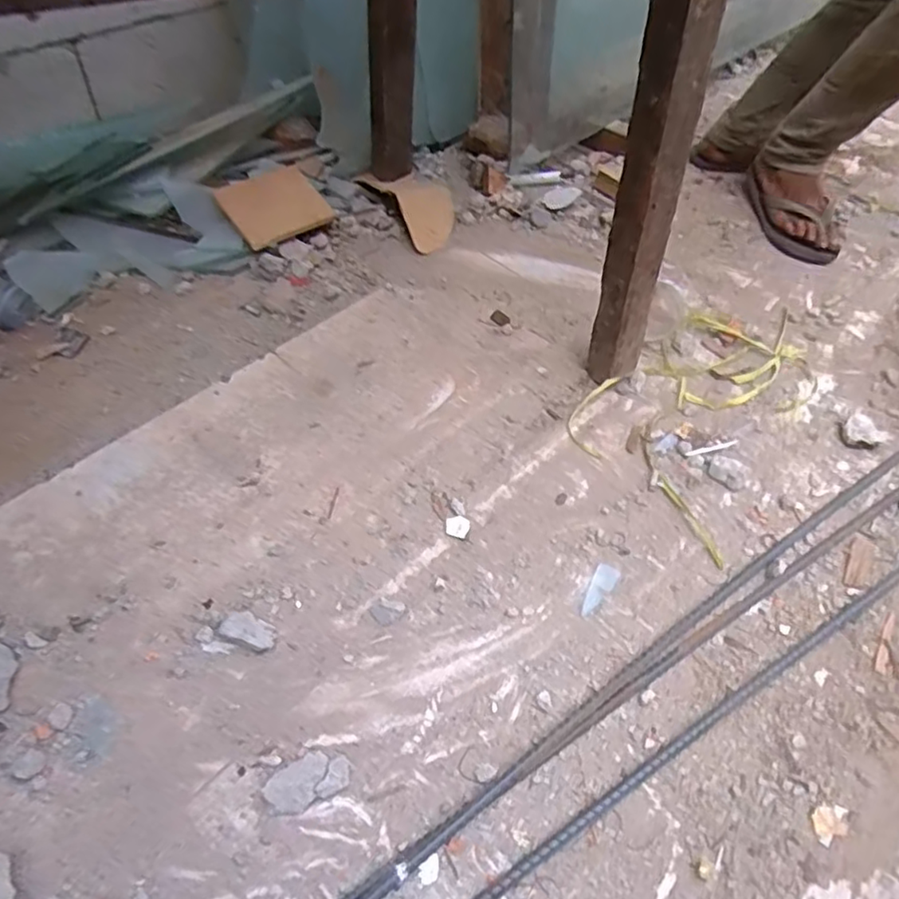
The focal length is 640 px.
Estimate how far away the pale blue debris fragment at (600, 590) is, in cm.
70.2
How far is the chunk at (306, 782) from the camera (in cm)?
55.9
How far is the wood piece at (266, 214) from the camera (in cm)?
99.7
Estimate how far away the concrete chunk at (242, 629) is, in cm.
62.6
